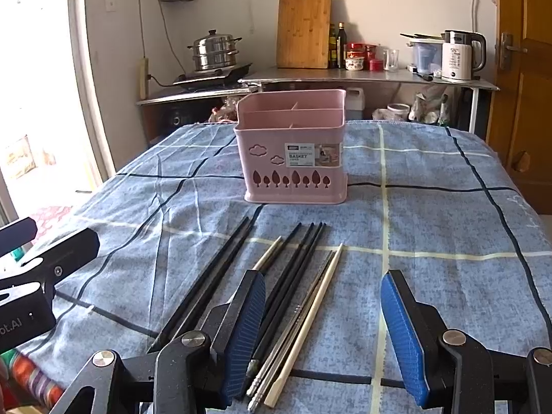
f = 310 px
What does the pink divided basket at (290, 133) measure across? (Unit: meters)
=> 0.139 m
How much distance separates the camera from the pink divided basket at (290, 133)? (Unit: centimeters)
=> 39.1 cm
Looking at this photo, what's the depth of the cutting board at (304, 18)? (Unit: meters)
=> 1.552 m
